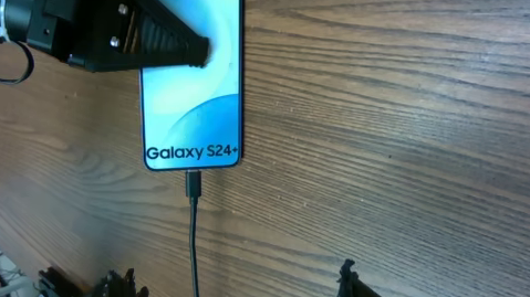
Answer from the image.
how much to nudge the hand left or right for the phone
(in meters) Reply in plain English. -> I need to move sideways to line up with the phone, and the move is 0.037 meters left.
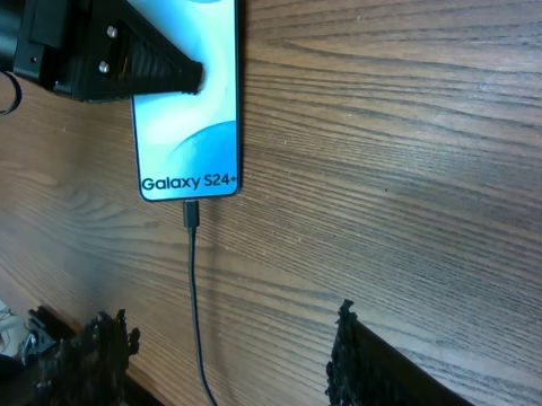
how much to nudge the hand left or right for the phone
(in meters) Reply in plain English. -> I need to move sideways to line up with the phone, and the move is 0.037 meters left.
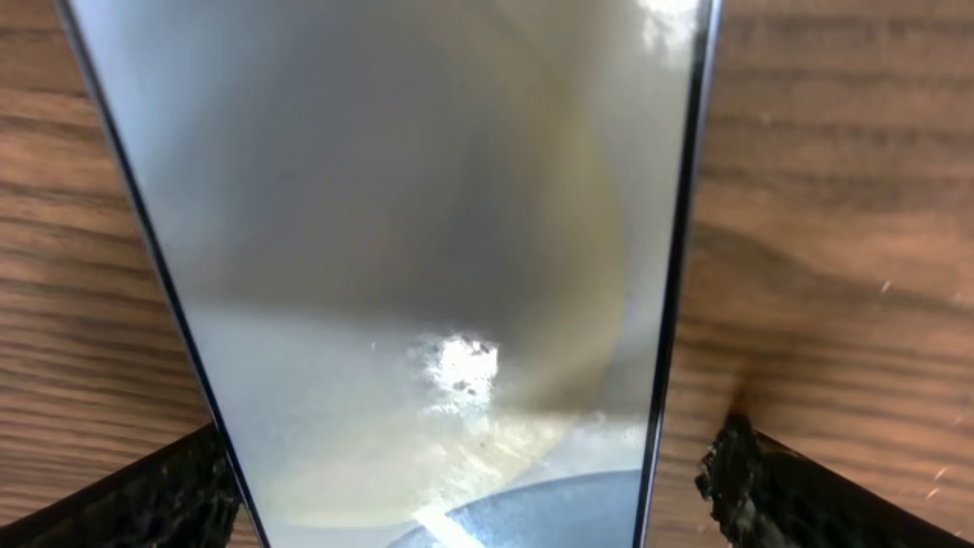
how much to nudge the hand left or right for the phone
(in meters) Reply in plain English. -> I need to move sideways to line up with the phone, and the move is 0.011 meters left.
